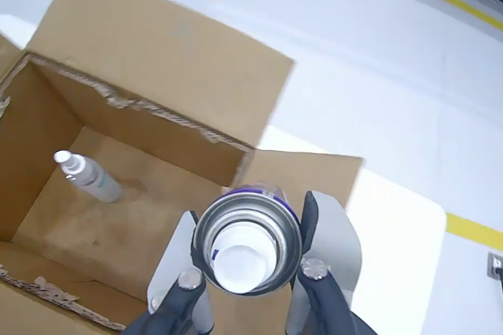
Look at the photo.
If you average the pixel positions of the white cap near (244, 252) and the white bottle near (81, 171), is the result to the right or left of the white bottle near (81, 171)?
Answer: right
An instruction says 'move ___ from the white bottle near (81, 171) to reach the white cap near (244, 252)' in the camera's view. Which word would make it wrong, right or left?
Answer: left
